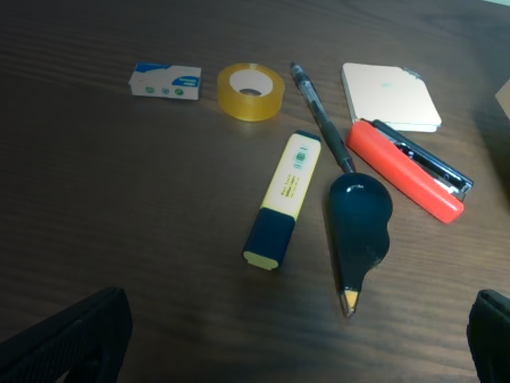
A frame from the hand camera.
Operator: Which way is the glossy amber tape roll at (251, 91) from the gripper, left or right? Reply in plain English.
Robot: Relative to my fingers, the glossy amber tape roll at (251, 91) is on my left.
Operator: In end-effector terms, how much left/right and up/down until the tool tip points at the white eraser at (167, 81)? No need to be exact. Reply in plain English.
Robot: The alignment correction needed for the white eraser at (167, 81) in the gripper frame is 10 centimeters left and 1 centimeter up.
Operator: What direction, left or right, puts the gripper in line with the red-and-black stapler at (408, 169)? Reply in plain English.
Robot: From the hand's current position, the red-and-black stapler at (408, 169) is to the right.
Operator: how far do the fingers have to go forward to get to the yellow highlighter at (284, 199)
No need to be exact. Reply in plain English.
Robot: The along-axis distance from the fingertips to the yellow highlighter at (284, 199) works out to 14 centimeters.
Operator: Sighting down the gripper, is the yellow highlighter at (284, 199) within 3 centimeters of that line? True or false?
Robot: False
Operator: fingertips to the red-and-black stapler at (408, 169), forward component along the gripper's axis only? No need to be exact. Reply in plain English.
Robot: The red-and-black stapler at (408, 169) lies ahead of the gripper tips, along the gripper axis, by 18 centimeters.
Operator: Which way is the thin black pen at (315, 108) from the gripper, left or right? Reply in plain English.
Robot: Relative to the end effector, the thin black pen at (315, 108) falls on the right.
